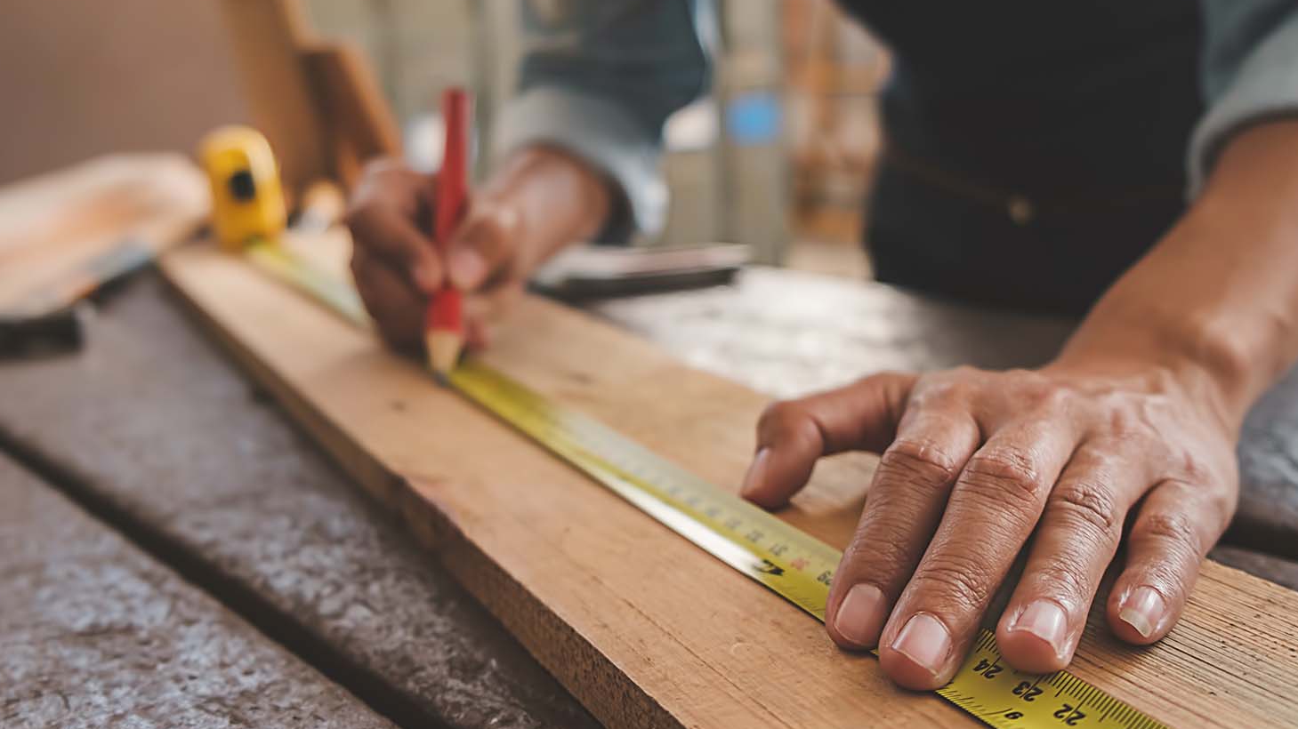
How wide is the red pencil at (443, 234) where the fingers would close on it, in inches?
0.4 inches

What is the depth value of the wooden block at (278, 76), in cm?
104.1 centimetres

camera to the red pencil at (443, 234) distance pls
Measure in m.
0.669 metres

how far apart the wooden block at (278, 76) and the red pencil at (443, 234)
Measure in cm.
42.9 centimetres

